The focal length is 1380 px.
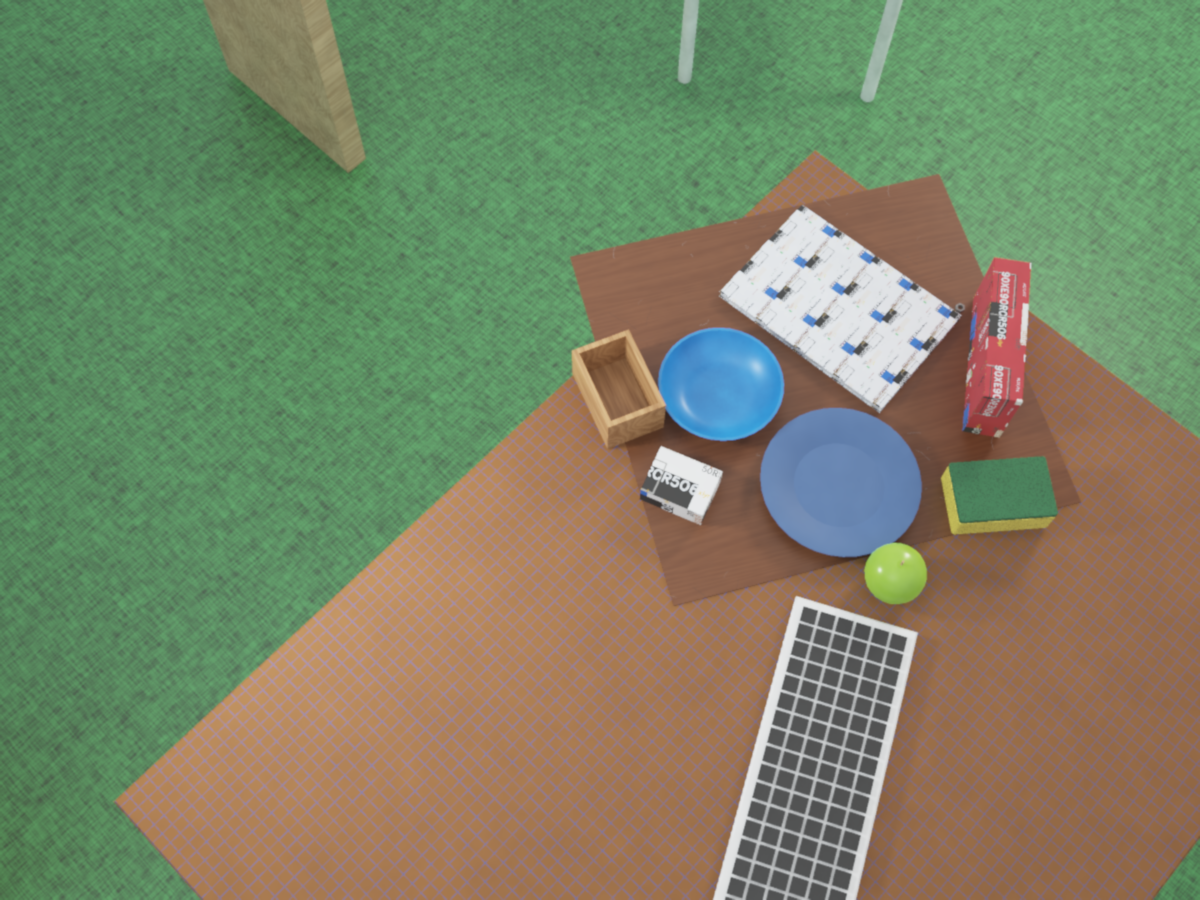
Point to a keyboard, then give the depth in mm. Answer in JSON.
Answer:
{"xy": [818, 759], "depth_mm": 1382}

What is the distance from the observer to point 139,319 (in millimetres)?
2641

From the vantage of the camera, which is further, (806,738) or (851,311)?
(851,311)

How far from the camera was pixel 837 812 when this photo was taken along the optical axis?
1.358 m

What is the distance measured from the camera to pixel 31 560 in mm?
2447

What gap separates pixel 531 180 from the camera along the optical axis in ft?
9.095

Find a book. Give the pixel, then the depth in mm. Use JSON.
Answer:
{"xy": [840, 307], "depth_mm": 1591}

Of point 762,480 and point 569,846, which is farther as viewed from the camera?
point 762,480

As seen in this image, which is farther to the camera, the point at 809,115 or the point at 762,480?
the point at 809,115

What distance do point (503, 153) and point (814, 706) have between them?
1.690 metres

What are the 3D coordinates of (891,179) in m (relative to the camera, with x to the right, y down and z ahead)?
(0.586, -0.544, 2.778)

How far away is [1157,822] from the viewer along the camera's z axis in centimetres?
137.3

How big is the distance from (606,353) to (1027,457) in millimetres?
470

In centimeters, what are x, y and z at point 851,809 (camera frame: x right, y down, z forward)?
(24.8, 35.4, 136.2)

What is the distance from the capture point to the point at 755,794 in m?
1.365

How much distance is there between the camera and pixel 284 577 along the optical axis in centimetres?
243.6

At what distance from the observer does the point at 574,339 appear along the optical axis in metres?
2.629

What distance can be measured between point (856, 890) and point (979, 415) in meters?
0.517

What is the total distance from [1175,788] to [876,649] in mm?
324
